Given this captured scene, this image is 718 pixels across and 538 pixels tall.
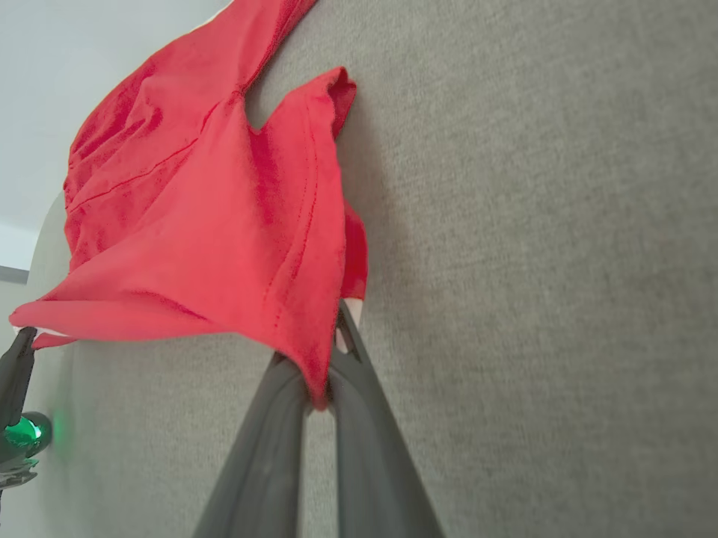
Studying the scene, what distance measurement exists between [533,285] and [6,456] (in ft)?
1.327

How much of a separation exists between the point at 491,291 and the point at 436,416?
0.049 m

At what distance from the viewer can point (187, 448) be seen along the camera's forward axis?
7.91 inches

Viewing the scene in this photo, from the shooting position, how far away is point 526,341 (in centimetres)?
12.1

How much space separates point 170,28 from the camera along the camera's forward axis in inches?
18.00

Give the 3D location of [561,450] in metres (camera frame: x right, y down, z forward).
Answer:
(0.061, 0.055, 0.108)

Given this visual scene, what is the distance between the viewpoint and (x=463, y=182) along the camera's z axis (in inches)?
5.85

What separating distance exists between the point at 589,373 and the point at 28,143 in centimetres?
82.4

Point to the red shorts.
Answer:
[206,224]

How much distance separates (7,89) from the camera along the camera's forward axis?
0.495 m

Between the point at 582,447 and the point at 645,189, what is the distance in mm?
79

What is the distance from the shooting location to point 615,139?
0.124 metres

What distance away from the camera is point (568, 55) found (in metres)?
0.141

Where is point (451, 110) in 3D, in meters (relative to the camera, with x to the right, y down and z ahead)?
(0.039, -0.067, 0.162)

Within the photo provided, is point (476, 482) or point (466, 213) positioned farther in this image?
point (466, 213)

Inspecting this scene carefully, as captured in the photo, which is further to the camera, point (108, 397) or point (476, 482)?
point (108, 397)

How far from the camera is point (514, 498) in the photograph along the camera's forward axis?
11.1 centimetres

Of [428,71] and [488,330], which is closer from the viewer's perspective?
[488,330]
